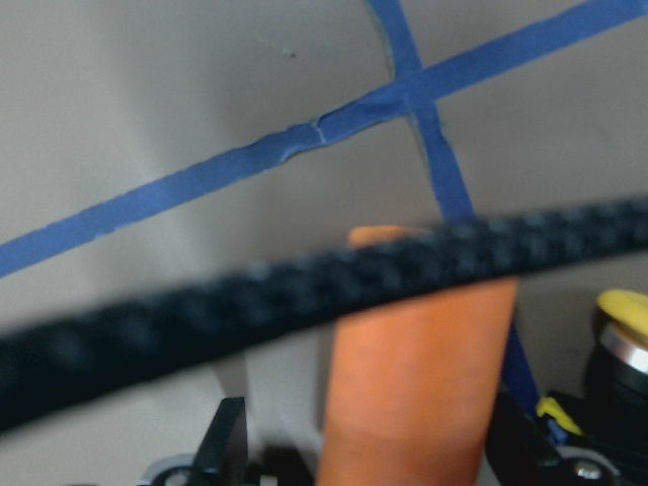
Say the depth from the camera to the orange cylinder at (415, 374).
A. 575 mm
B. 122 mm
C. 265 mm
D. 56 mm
B
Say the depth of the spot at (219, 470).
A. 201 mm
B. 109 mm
B
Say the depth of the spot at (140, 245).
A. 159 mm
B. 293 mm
A
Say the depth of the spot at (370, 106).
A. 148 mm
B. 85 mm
A
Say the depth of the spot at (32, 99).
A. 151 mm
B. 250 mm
A
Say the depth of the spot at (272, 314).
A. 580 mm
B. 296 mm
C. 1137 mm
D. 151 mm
D
